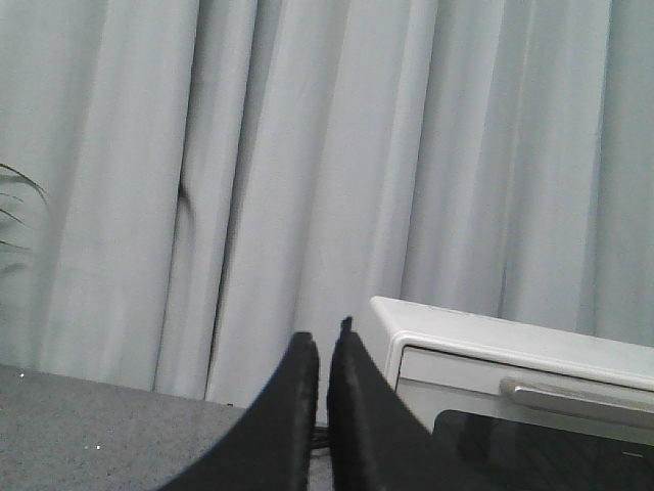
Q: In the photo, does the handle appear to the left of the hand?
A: Nope
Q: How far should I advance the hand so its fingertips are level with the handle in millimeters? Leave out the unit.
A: 190
